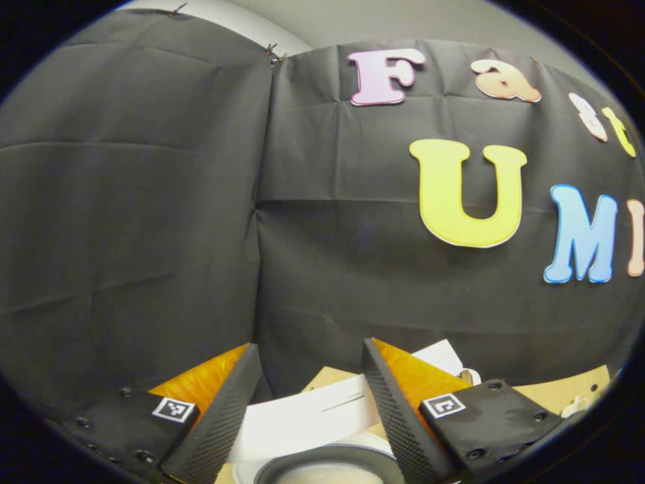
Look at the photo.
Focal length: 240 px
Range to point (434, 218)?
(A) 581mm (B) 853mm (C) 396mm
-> A
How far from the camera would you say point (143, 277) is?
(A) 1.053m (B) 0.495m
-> B
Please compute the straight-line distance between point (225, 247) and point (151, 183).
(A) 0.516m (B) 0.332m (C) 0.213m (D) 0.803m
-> B
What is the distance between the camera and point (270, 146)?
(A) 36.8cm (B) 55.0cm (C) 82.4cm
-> C
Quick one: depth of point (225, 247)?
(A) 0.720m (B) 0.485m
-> A
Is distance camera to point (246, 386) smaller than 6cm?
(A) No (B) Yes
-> A
